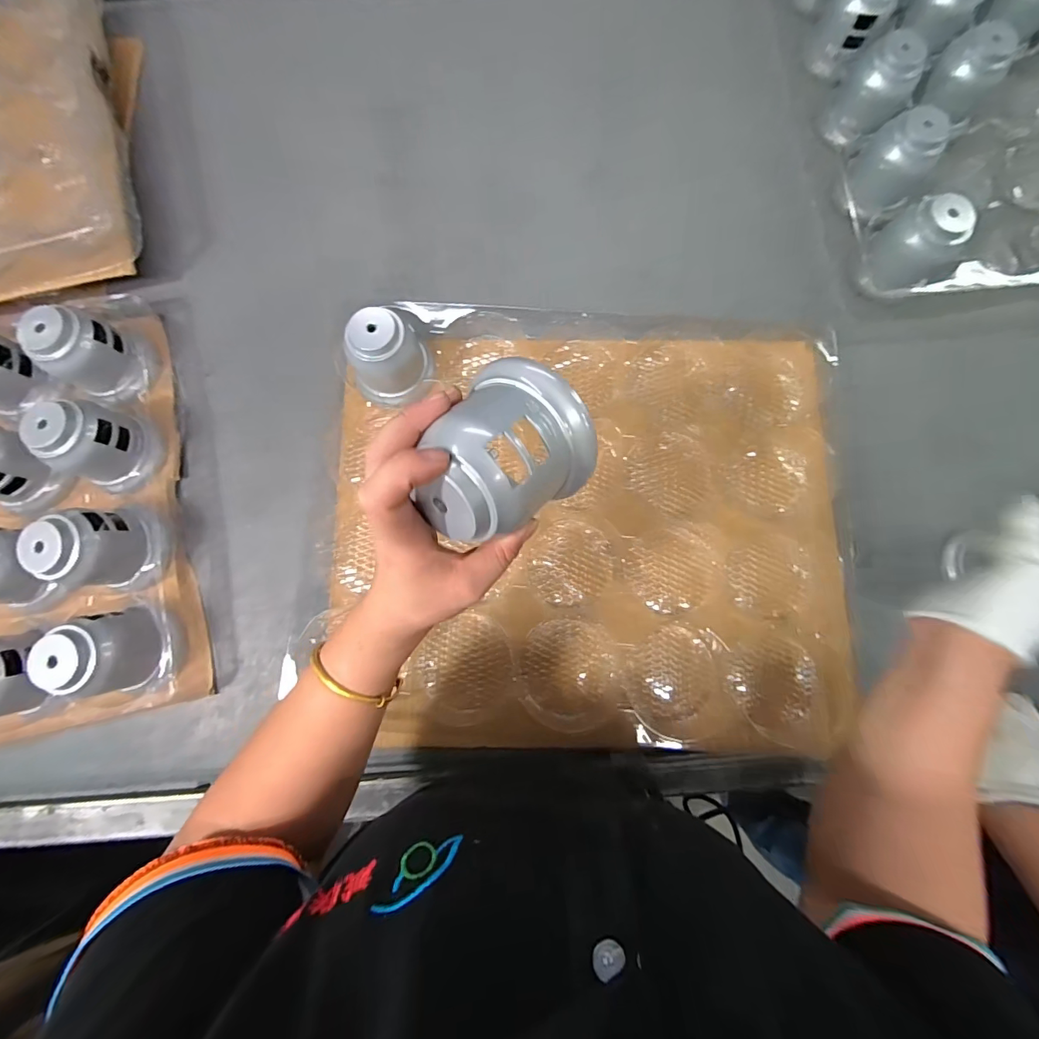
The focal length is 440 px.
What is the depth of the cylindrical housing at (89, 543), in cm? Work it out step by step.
Endpoints: (14, 547), (165, 547)
Actual size ≈ 14.5 cm
Size in the image = 165 - 14 = 151 px
Distance from the camera = focal length × actual size / size in the image = 440 × 14.5 / 151 = 42.3 cm
